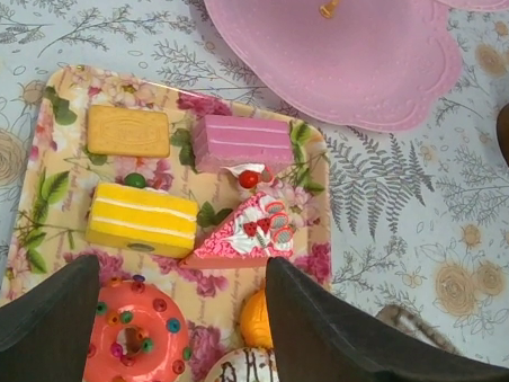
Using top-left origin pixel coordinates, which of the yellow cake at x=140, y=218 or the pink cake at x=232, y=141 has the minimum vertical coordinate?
the pink cake
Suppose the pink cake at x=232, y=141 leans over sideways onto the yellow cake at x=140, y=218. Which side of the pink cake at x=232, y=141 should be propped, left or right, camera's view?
left
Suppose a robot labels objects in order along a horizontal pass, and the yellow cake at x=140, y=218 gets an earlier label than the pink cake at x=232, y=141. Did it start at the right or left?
left
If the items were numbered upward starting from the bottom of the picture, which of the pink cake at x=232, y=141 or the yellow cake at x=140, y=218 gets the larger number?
the pink cake
